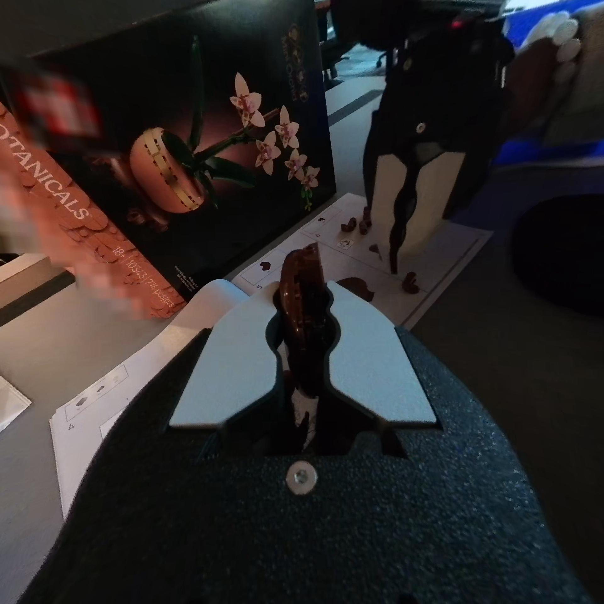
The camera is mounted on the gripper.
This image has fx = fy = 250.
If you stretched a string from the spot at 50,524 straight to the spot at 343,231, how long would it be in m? ~0.334 m
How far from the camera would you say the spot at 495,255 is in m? ~0.223 m
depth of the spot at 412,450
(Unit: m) ~0.058 m
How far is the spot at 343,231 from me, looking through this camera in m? ~0.289 m
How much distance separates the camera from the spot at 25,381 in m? ~0.252 m
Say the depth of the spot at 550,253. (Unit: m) ~0.193 m
